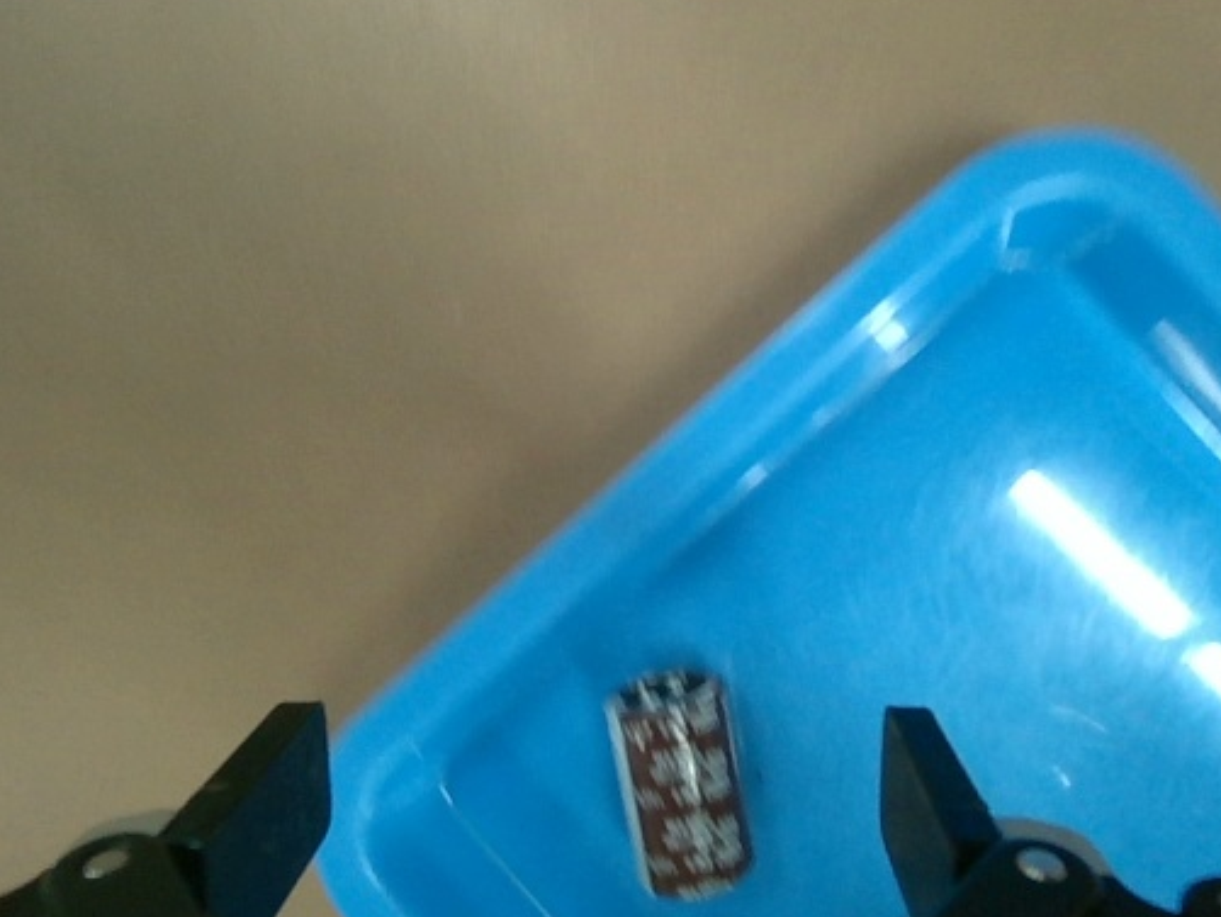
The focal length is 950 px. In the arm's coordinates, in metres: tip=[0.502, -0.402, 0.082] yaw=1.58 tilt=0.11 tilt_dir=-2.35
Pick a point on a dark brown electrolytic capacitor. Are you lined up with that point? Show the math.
Dark brown electrolytic capacitor: pixel (670, 726)
Spot straight below the gripper: (652, 635)
Gap right in the image ≈ 0.007 m
Gap up in the image ≈ -0.014 m
Image right, in the arm's axes = (cos(yaw), sin(yaw)) = (cos(1.58), sin(1.58)) = (-0.009, 1.000)
Image up, in the arm's axes = (-sin(yaw), cos(yaw)) = (-1.000, -0.009)
Move = gap right * image right + gap up * image up = 0.007 * (-0.009, 1.000) + (-0.014) * (-1.000, -0.009) = (0.014, 0.007) m
New position = tip + move = (0.502, -0.402) + (0.014, 0.007) = (0.516, -0.395) m
Distance to move = sqrt(0.014^2 + 0.007^2) = 0.016 m
Lined up (within 0.02 m)? 0.016 < 0.02, so yes
